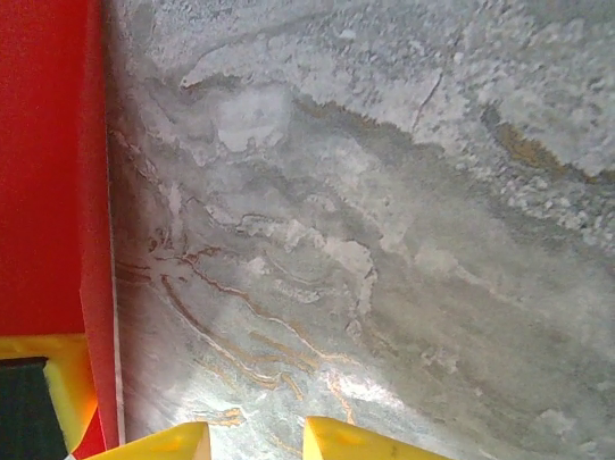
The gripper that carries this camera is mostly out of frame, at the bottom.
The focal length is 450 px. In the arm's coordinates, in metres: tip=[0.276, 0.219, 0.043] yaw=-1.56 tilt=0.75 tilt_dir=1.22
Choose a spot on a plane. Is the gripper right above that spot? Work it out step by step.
Plane: at (1, 170)
Spot straight below the gripper: (329, 392)
Error right in the picture: about -0.099 m
Error up in the picture: about 0.059 m
Picture right, in the arm's axes = (cos(yaw), sin(yaw)) = (cos(-1.56), sin(-1.56)) = (0.011, -1.000)
Picture up, in the arm's axes = (-sin(yaw), cos(yaw)) = (1.000, 0.011)
Move = error right * picture right + error up * picture up = -0.099 * (0.011, -1.000) + 0.059 * (1.000, 0.011) = (0.058, 0.100) m
Target = tip + move = (0.276, 0.219) + (0.058, 0.100) = (0.334, 0.319) m
Length of the move = sqrt(0.058^2 + 0.100^2) = 0.116 m
Lined up (within 0.02 m)? 0.116 >= 0.02, so no
